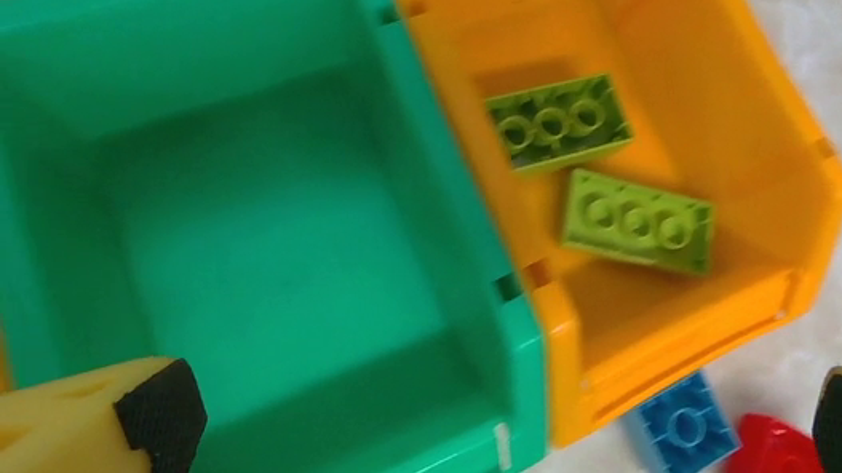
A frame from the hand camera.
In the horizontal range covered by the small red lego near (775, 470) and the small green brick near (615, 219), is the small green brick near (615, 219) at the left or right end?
left
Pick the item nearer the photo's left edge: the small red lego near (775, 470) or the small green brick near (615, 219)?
the small green brick
